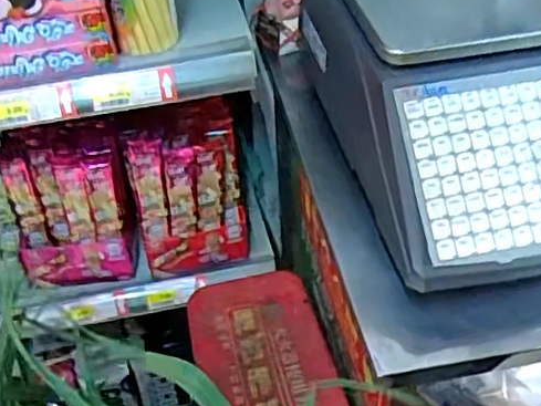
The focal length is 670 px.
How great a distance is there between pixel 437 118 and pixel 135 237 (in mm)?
537

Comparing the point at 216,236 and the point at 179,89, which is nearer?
the point at 179,89

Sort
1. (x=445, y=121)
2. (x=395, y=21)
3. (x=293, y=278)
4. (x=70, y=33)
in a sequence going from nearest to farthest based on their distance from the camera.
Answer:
(x=445, y=121) → (x=70, y=33) → (x=395, y=21) → (x=293, y=278)

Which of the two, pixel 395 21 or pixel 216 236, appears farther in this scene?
pixel 216 236

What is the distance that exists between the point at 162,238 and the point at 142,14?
0.334 m

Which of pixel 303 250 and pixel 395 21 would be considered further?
pixel 303 250

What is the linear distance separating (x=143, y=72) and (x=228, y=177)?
25.1 centimetres

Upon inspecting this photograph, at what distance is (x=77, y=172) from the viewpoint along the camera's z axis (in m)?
0.871

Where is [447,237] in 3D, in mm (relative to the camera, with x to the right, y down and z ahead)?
(144, 28, 554)

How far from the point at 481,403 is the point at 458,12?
1.561ft

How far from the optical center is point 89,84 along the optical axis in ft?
2.391

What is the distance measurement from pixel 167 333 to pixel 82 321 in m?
0.217

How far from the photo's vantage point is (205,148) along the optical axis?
88.9 cm

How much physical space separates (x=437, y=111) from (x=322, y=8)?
0.260 m

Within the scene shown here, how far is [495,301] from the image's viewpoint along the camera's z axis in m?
0.593

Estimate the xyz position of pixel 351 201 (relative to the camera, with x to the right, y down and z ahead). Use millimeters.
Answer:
(80, -1, 672)

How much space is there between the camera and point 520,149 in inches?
22.62

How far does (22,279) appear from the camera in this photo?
0.948 metres

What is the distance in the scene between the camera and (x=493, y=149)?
57.2 cm

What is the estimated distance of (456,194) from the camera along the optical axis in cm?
56.2

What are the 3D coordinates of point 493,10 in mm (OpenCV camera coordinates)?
(292, -252, 881)

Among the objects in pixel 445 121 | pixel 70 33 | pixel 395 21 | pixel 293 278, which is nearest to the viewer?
pixel 445 121

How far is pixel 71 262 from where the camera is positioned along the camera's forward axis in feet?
3.119
